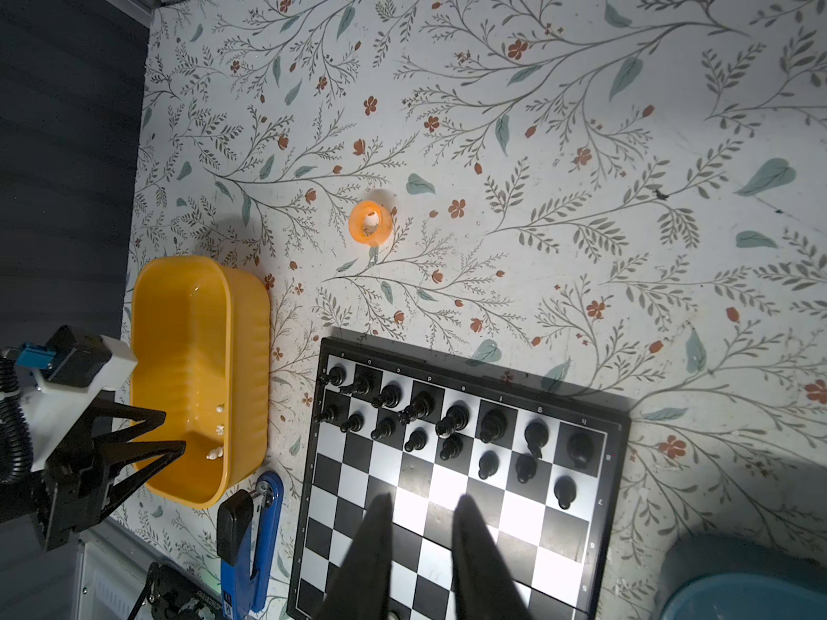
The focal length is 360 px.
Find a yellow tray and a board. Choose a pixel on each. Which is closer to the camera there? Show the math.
Yellow tray: pixel (202, 307), depth: about 45.9 cm
Board: pixel (550, 539), depth: about 27.7 cm
Comparison: 27.7 < 45.9
Closer to the camera: board
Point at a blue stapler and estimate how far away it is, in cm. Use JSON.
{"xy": [245, 581], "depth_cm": 38.9}
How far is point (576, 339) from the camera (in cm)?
28.6
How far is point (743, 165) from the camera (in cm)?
24.4
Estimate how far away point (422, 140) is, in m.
0.341
